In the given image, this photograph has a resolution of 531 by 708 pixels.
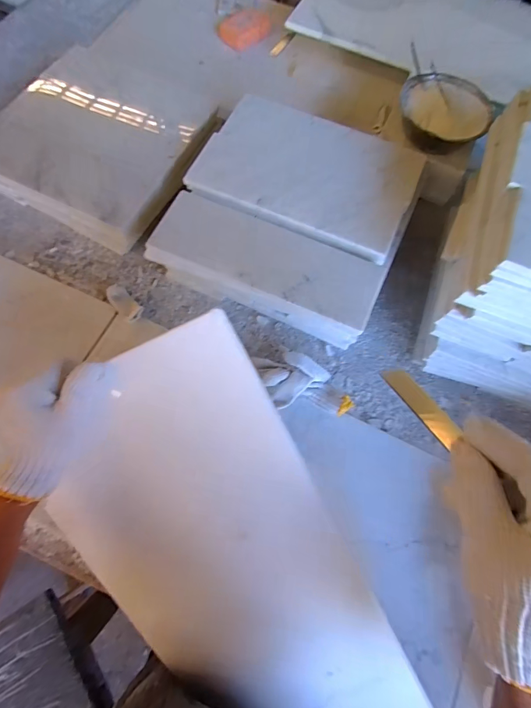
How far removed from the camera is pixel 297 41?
0.778 m

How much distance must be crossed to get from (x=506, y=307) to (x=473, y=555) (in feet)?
0.919

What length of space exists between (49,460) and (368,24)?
92.9 cm

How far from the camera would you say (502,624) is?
19.6 cm

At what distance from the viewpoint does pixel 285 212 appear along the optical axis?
0.502 meters

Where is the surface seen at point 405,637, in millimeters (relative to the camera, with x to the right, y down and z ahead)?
(168, 341, 429)

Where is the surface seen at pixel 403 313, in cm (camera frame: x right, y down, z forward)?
(22.8, -6.7, 58.7)

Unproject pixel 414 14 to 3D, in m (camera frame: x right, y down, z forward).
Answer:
(0.290, -0.662, 0.690)

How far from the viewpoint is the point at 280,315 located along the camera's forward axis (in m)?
0.538

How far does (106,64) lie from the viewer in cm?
66.0

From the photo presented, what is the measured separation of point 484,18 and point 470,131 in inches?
11.75

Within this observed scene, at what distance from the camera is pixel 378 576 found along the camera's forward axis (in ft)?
1.493

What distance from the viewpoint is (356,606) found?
1.090ft

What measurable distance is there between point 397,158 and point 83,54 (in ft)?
2.034

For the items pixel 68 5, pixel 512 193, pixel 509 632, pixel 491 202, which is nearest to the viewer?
pixel 509 632

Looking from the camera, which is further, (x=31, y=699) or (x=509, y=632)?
(x=31, y=699)

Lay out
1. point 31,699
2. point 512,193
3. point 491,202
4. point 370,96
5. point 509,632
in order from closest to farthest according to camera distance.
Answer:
point 509,632 → point 512,193 → point 491,202 → point 31,699 → point 370,96

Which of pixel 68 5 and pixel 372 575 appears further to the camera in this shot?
pixel 68 5

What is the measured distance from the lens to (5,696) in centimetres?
52.8

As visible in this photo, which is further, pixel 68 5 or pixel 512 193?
pixel 68 5

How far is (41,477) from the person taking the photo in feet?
0.983

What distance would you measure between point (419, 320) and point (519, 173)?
9.51 inches

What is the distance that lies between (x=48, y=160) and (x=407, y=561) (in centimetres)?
78.2
